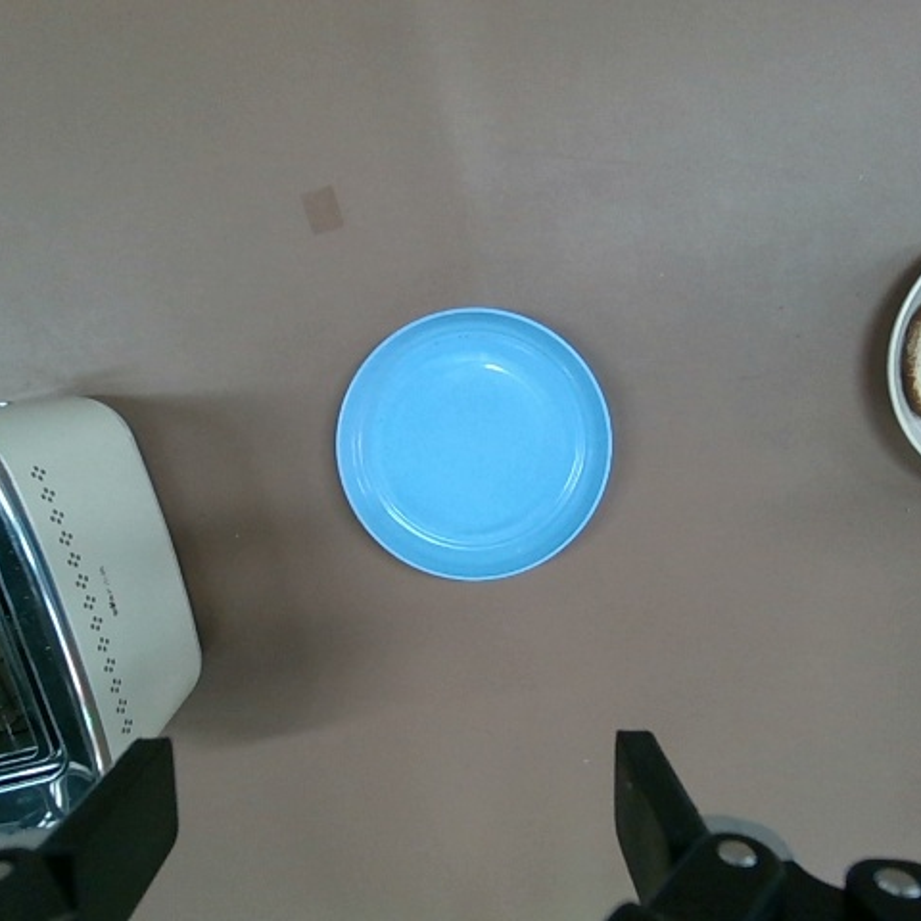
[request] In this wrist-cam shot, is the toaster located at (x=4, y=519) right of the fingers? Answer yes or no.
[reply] No.
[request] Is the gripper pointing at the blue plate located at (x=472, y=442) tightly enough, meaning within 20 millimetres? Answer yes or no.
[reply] No.
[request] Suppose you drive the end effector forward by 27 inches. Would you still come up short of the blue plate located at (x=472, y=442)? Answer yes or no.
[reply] No.
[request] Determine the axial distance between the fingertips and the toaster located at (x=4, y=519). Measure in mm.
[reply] 223 millimetres.
